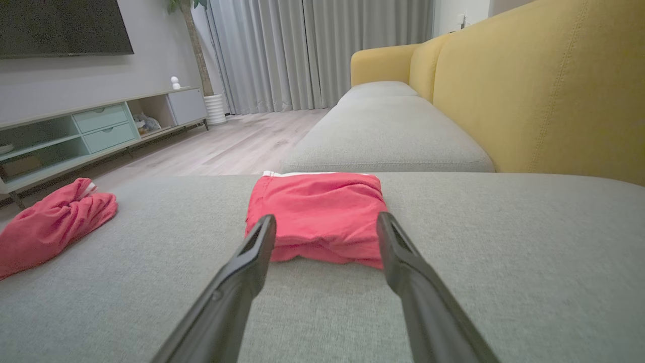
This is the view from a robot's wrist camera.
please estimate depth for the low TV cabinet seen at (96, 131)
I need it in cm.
about 180 centimetres
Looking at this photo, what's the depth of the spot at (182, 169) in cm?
about 183 centimetres
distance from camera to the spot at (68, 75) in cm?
about 188 centimetres
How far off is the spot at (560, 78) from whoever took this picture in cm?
about 44 centimetres
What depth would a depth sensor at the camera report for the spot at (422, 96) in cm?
about 162 centimetres
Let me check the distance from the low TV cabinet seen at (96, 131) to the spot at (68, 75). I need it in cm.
about 59 centimetres
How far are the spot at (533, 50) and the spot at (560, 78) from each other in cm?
about 10 centimetres
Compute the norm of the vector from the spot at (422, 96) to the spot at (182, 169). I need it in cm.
about 176 centimetres
